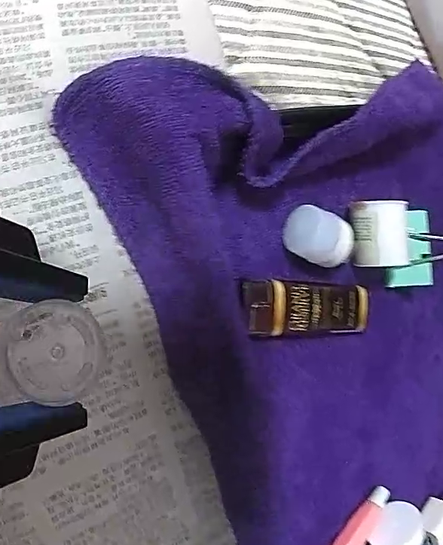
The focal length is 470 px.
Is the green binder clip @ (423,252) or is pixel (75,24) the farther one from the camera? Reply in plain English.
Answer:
Between pixel (75,24) and the green binder clip @ (423,252), the one that lies farther from the camera is the green binder clip @ (423,252).
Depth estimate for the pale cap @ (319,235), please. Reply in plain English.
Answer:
In camera coordinates, the pale cap @ (319,235) has a depth of 18.8 centimeters.
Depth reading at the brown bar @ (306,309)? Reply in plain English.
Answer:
The z-distance from the camera to the brown bar @ (306,309) is 19.5 centimeters.
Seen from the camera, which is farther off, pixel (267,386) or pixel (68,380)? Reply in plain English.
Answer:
For pixel (267,386) versus pixel (68,380), the deeper object is pixel (267,386).
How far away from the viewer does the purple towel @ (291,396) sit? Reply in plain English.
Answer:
The purple towel @ (291,396) is at a depth of 20.3 centimeters.
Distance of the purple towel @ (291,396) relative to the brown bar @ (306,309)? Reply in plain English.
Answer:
Straight-line distance, the brown bar @ (306,309) to the purple towel @ (291,396): 4.1 centimeters.
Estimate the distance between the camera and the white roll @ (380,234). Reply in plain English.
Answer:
Looking through the camera, the white roll @ (380,234) is about 20.7 centimeters away.
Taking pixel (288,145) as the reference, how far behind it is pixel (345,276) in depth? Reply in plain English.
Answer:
Relative to pixel (288,145), pixel (345,276) is further back by 5.0 centimeters.
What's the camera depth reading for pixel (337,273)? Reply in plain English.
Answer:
Pixel (337,273) lies at roughly 22.2 centimeters from the camera.
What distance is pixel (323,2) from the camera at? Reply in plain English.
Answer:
Looking through the camera, pixel (323,2) is about 23.5 centimeters away.
